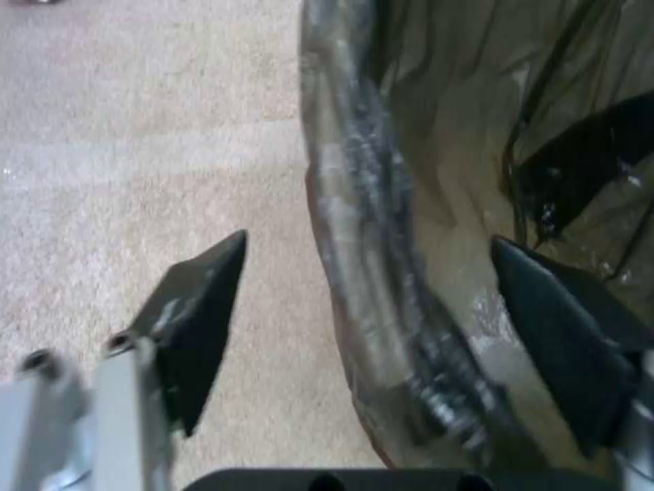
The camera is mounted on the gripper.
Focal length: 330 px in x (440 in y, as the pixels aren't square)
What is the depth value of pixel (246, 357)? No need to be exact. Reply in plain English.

Looking through the camera, pixel (246, 357) is about 30 centimeters away.

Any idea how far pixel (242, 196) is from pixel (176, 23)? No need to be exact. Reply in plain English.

A straight line from pixel (242, 196) to pixel (176, 23) would be 23 centimeters long.

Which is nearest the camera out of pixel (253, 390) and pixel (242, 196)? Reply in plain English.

Between pixel (253, 390) and pixel (242, 196), the one more in the foreground is pixel (253, 390).

